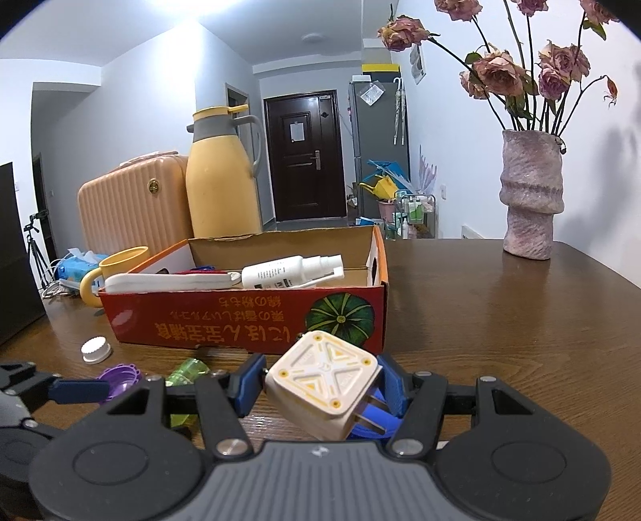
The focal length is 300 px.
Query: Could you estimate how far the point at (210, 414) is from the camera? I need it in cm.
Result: 6.9 cm
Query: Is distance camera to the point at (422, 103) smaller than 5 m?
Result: yep
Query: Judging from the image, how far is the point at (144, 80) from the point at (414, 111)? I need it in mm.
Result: 2747 mm
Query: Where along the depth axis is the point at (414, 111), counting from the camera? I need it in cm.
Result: 218.4 cm
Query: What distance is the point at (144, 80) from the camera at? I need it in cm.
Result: 212.5 cm
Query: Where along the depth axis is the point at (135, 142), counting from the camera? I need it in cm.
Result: 241.5 cm
